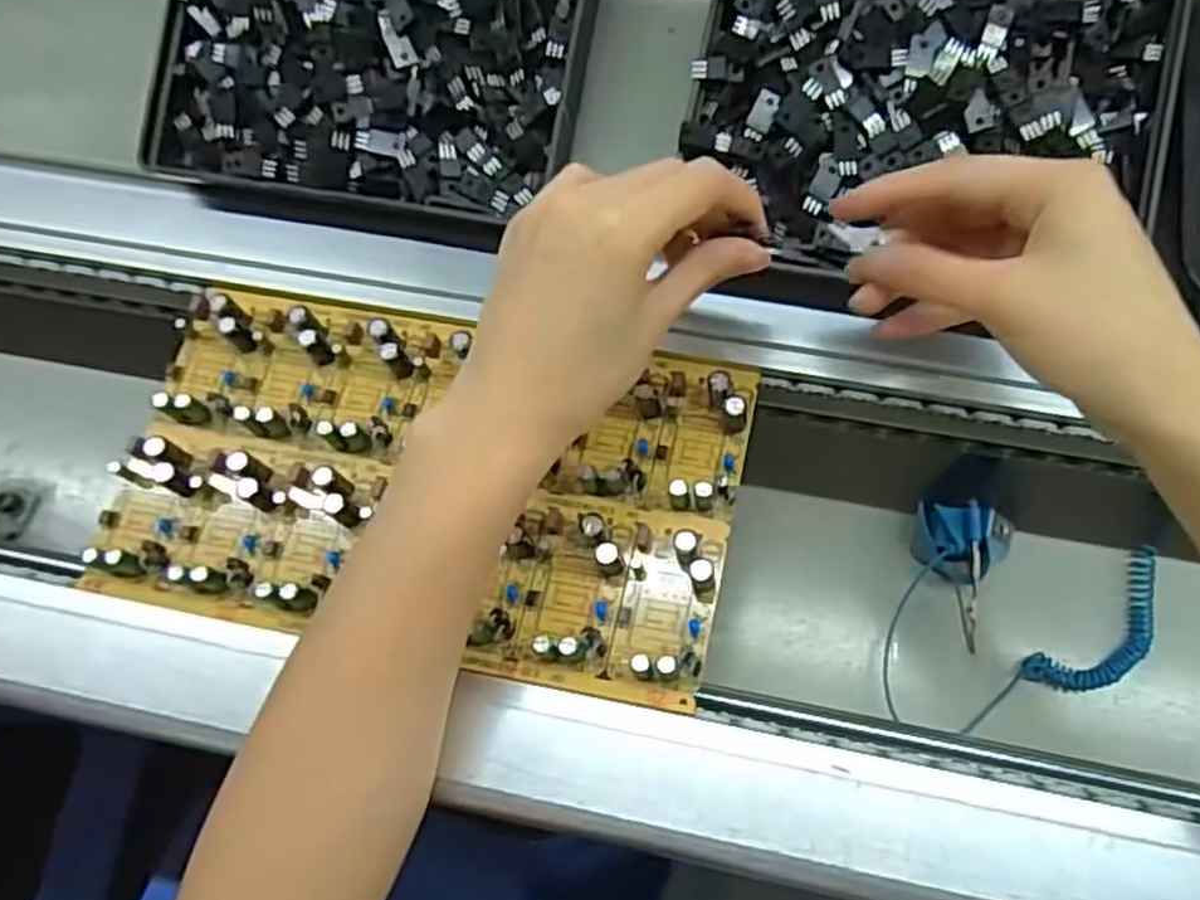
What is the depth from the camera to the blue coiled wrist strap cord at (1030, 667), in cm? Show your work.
Edge pixels: (887, 626), (1155, 624)
Physical size across the view ≈ 13.3 cm
Size in the image = √((1155 - 887)² + (626 - 624)²) = 268 px
Focal length ≈ 850 px
Depth = focal length · physical size / size in the image = 850 · 13.3 / 268 = 42.2 cm
